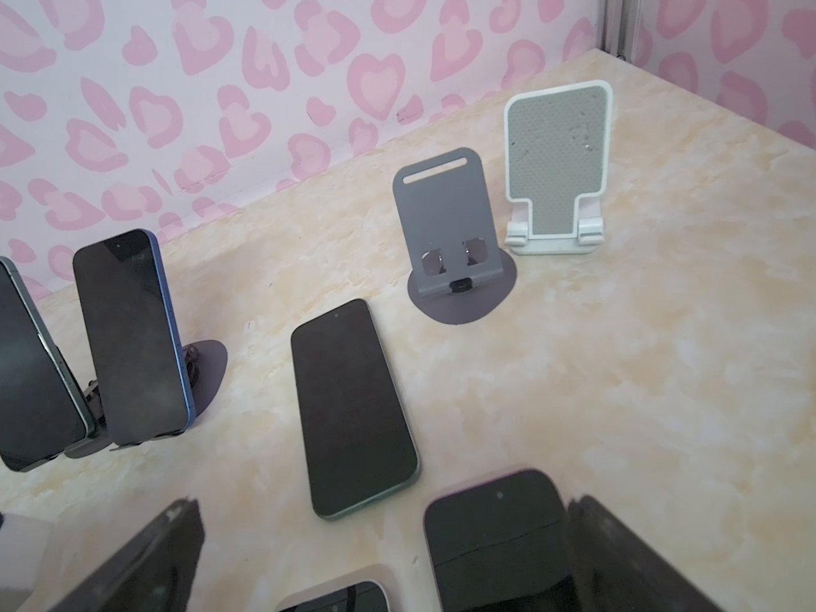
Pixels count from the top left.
Suppose the black phone at (358, 441) slid a tiny bit left within the picture. Would its on-screen distance from the blue-edged phone at (139, 361) grow?
Answer: no
If a plate must go to the right of both the black phone at (358, 441) and the blue-edged phone at (139, 361) in the image, which one must it go beside, the black phone at (358, 441) or the blue-edged phone at (139, 361)?
Answer: the black phone
